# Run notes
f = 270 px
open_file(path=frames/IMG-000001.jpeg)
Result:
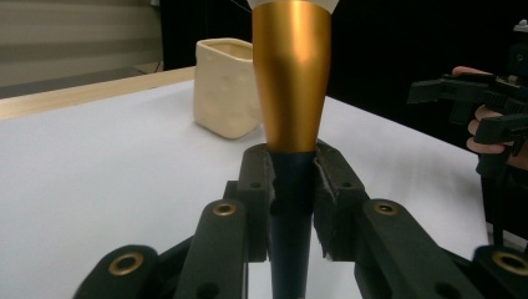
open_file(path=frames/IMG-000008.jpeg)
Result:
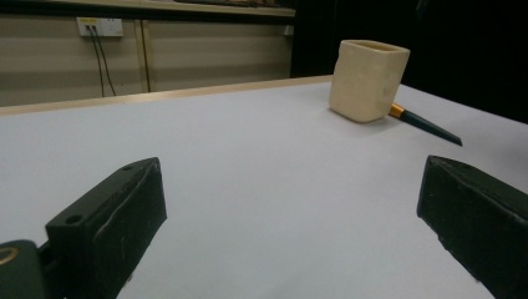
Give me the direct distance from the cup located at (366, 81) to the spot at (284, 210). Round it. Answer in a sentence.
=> The cup located at (366, 81) and the spot at (284, 210) are 0.24 metres apart.
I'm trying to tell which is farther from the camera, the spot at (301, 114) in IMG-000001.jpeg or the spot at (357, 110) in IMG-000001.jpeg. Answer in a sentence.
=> Ranking the spot at (301, 114) in IMG-000001.jpeg and the spot at (357, 110) in IMG-000001.jpeg by depth, the farther comes out as the spot at (357, 110) in IMG-000001.jpeg.
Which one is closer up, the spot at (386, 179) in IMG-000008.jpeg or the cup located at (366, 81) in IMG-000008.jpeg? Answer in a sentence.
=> When the spot at (386, 179) in IMG-000008.jpeg and the cup located at (366, 81) in IMG-000008.jpeg are compared by distance to the camera, the closer is the spot at (386, 179) in IMG-000008.jpeg.
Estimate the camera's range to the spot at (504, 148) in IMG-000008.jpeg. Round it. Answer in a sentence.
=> The camera sees the spot at (504, 148) in IMG-000008.jpeg at a depth of 0.38 metres.
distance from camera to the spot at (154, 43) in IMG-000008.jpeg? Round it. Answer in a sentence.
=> The image puts the spot at (154, 43) in IMG-000008.jpeg at a depth of 1.37 metres.
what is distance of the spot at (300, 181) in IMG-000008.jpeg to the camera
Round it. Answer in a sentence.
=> The spot at (300, 181) in IMG-000008.jpeg appears at a camera distance of 0.27 metres.
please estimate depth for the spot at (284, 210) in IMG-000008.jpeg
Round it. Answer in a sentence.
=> The distance from the camera to the spot at (284, 210) in IMG-000008.jpeg is 0.23 metres.
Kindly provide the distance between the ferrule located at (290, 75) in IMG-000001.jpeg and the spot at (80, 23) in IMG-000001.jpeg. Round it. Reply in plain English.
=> Straight-line distance, the ferrule located at (290, 75) in IMG-000001.jpeg to the spot at (80, 23) in IMG-000001.jpeg: 1.61 metres.
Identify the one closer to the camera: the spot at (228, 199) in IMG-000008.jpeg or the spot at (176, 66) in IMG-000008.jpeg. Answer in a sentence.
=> In the depth comparison of the spot at (228, 199) in IMG-000008.jpeg and the spot at (176, 66) in IMG-000008.jpeg, the closer one is the spot at (228, 199) in IMG-000008.jpeg.
